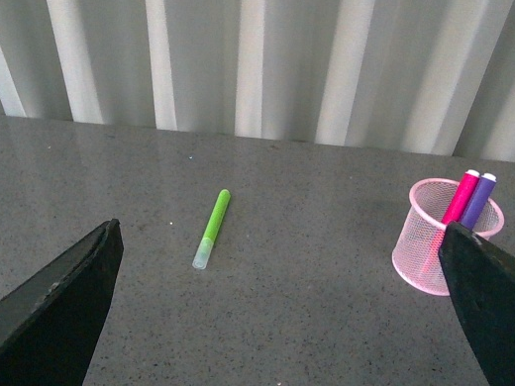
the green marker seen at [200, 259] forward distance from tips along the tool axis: 24.9cm
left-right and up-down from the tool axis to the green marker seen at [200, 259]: 5.5cm left, 25.6cm down
